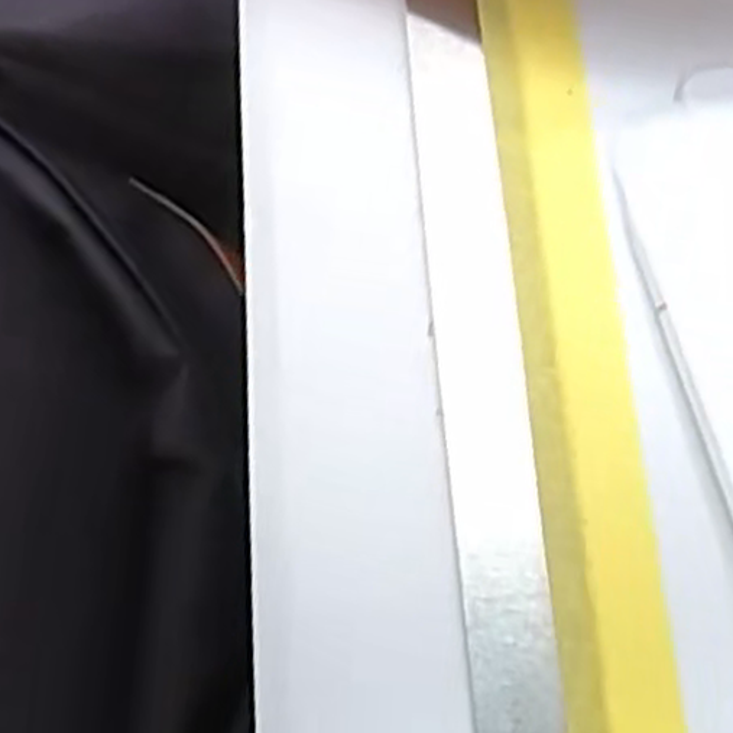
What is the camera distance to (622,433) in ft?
0.811

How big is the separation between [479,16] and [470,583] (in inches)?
5.56

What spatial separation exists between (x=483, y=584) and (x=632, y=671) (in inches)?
1.39

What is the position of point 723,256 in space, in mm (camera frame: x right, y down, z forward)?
(82, -25, 254)

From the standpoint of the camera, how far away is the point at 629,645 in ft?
0.771

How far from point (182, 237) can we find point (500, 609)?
18.0 centimetres

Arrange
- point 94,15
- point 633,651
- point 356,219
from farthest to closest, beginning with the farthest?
point 94,15
point 356,219
point 633,651

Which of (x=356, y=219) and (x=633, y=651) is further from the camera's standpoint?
(x=356, y=219)

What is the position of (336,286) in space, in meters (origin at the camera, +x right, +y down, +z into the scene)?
(-0.007, -0.019, 0.266)

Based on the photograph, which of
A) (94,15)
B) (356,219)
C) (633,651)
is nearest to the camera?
(633,651)

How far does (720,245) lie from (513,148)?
0.054 m

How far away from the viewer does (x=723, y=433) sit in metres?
0.243

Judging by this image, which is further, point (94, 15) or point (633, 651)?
point (94, 15)

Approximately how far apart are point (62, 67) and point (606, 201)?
0.236 m

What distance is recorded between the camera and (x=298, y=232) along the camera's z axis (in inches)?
10.66

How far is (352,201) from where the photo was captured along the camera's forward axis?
0.271 metres

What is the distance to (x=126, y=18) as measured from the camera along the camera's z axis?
438mm

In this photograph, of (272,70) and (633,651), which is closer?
(633,651)

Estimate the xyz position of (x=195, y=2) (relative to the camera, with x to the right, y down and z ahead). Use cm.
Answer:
(-6.6, -14.2, 44.5)

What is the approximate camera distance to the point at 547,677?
0.774 feet

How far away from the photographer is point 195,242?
371 mm

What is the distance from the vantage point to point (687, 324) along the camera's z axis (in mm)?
251

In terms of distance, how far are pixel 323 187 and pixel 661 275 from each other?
8.3cm
